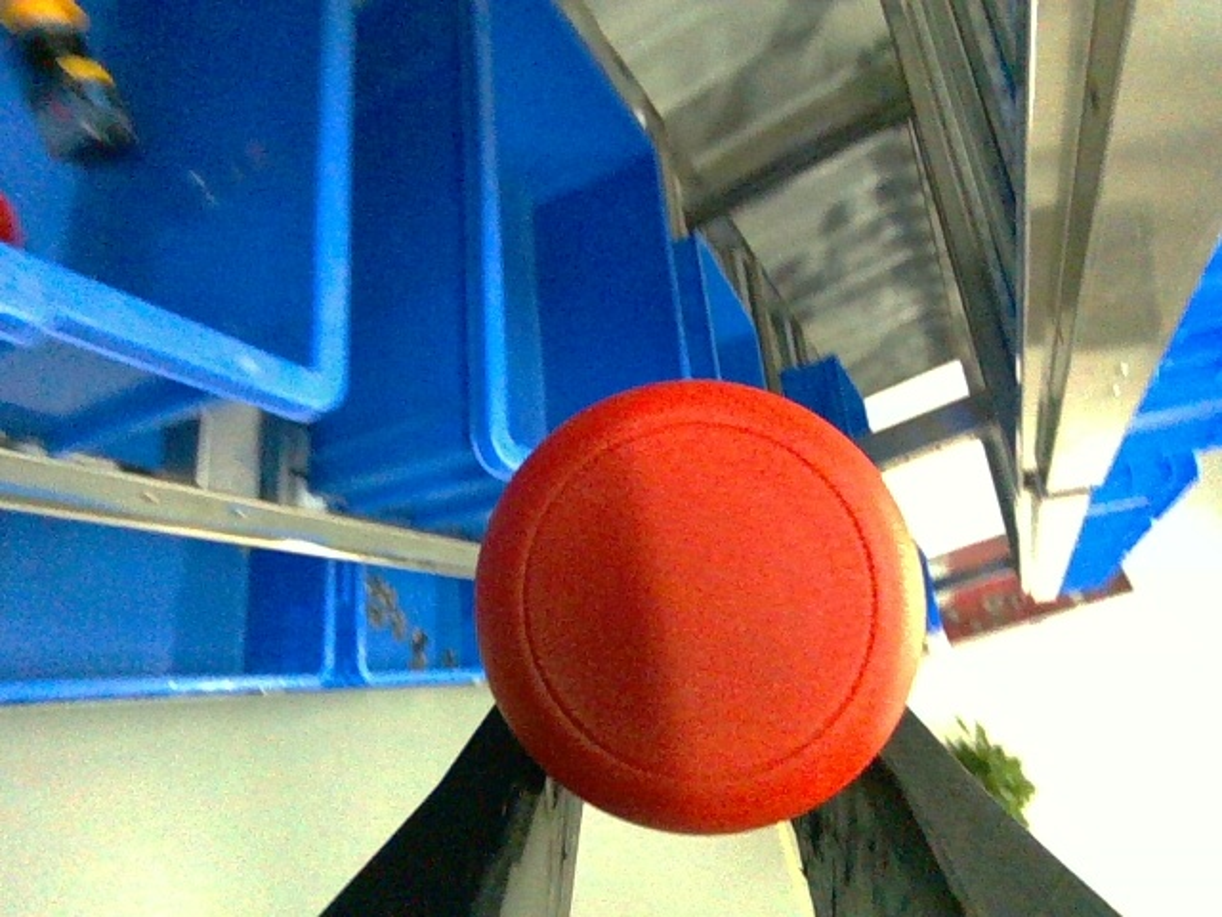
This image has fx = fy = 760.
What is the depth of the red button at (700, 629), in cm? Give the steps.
True span ~ 3.8 cm
Edges: (700, 381), (700, 833)
Apparent span = 833 - 381 = 452 px
Depth = focal length * true span / apparent span = 760 * 3.8 / 452 = 6.4 cm
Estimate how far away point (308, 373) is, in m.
0.308
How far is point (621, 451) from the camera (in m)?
0.065
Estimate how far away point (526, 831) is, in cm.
6.3
